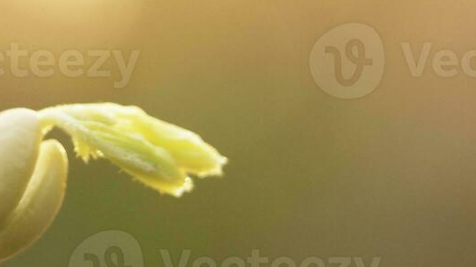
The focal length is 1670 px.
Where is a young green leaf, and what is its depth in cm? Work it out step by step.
Location: (137, 144)
Edges: (41, 111), (219, 173)
Size in pixels = √((219 − 41)² + (173 − 111)²) = 188 px
True size ≈ 1.7 cm
Depth = focal length × true size / size in pixels = 1670 × 1.7 / 188 = 15.1 cm
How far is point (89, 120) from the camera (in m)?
0.150
